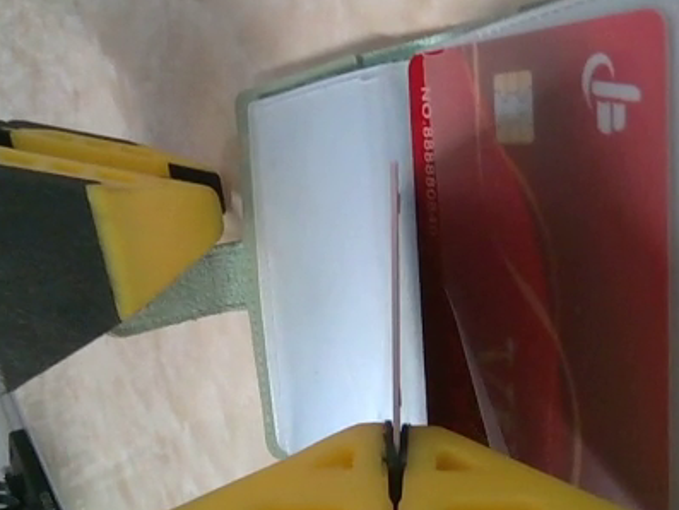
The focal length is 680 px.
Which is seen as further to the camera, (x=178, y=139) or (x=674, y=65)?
(x=178, y=139)

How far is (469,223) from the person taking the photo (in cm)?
10.9

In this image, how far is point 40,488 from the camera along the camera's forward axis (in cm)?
48.6

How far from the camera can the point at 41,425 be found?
486mm

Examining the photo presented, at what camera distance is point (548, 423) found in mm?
99

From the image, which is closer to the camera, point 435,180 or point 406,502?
point 406,502

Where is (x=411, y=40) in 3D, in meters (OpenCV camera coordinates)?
(0.015, -0.046, 0.140)

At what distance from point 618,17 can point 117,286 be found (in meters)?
0.13

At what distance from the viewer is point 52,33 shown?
1.178 ft

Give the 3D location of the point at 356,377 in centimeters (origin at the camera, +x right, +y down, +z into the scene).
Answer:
(0.4, 2.6, 14.8)

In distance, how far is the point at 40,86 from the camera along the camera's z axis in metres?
0.39

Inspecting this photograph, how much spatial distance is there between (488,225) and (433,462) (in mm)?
40

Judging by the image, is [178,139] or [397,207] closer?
[397,207]

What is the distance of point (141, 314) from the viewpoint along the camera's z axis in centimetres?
19.7

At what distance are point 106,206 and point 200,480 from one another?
0.14m

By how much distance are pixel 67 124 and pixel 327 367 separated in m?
0.25

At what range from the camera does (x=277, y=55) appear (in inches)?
7.22

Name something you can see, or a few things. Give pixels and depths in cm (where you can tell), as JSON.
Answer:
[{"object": "red card", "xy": [549, 284], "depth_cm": 9.6}, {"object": "white pocket", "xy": [327, 284], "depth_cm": 15.4}, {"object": "credit card", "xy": [395, 303]}]
